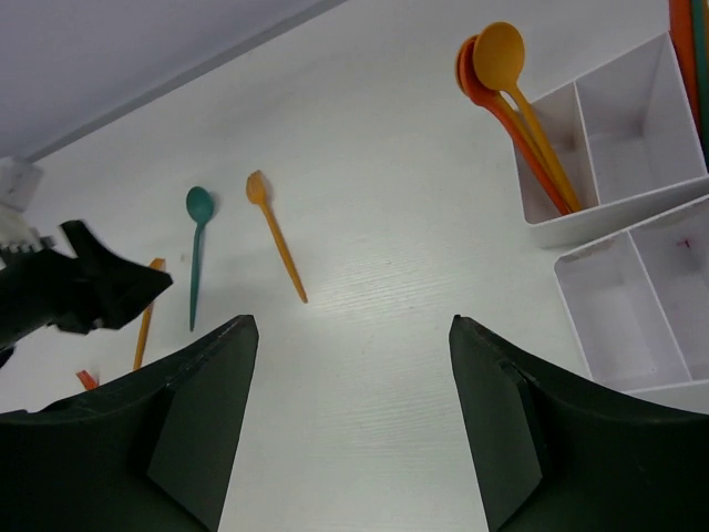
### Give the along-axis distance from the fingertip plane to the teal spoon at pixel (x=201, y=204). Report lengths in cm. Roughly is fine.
32 cm

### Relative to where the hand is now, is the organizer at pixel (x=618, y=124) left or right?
right

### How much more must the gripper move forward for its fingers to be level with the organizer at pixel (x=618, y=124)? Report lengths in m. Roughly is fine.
0.23 m

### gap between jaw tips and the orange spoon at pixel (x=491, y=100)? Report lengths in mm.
239 mm

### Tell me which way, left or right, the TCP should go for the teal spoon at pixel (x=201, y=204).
left

